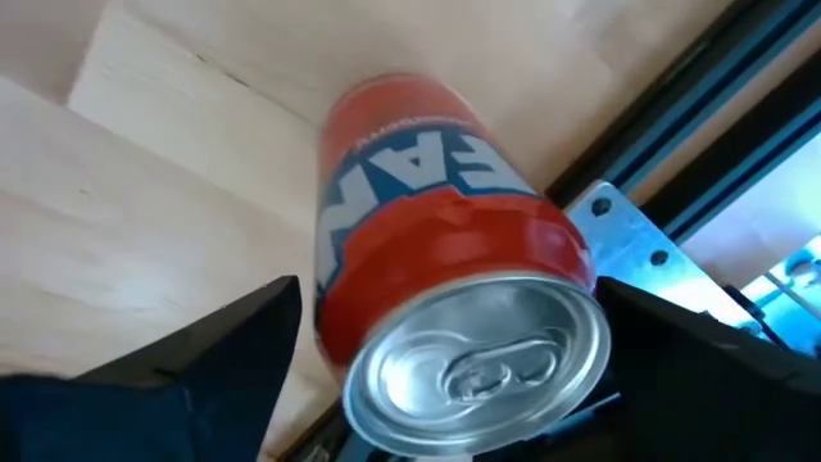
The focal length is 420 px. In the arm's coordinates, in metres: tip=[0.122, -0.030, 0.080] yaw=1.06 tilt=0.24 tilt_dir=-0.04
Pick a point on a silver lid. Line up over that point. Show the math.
Silver lid: at (480, 363)
Going straight down, the gripper lands at: (451, 303)
Gap right in the image: about 0.002 m
Gap up in the image: about 0.003 m
Image right, in the arm's axes = (cos(yaw), sin(yaw)) = (cos(1.06), sin(1.06)) = (0.489, 0.872)
Image up, in the arm's axes = (-sin(yaw), cos(yaw)) = (-0.872, 0.489)
Move = gap right * image right + gap up * image up = 0.002 * (0.489, 0.872) + 0.003 * (-0.872, 0.489) = (-0.002, 0.003) m
Target = tip + move = (0.122, -0.030) + (-0.002, 0.003) = (0.120, -0.027) m
Length of the move = sqrt((-0.002)^2 + 0.003^2) = 0.004 m
Lined up already (within 0.02 m)? 0.004 < 0.02, so yes
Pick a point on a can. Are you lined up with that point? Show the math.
Can: at (463, 333)
Going straight down, the gripper lands at: (451, 303)
Gap right in the image: about -0.002 m
Gap up in the image: about 0.012 m (measured parallel to the ground, though from here the point appears below the landing spot)
Image right, in the arm's axes = (cos(yaw), sin(yaw)) = (cos(1.06), sin(1.06)) = (0.489, 0.872)
Image up, in the arm's axes = (-sin(yaw), cos(yaw)) = (-0.872, 0.489)
Move = gap right * image right + gap up * image up = -0.002 * (0.489, 0.872) + 0.012 * (-0.872, 0.489) = (-0.011, 0.004) m
Target = tip + move = (0.122, -0.030) + (-0.011, 0.004) = (0.111, -0.026) m
Length of the move = sqrt((-0.011)^2 + 0.004^2) = 0.012 m
Lined up (within 0.02 m)? 0.012 < 0.02, so yes
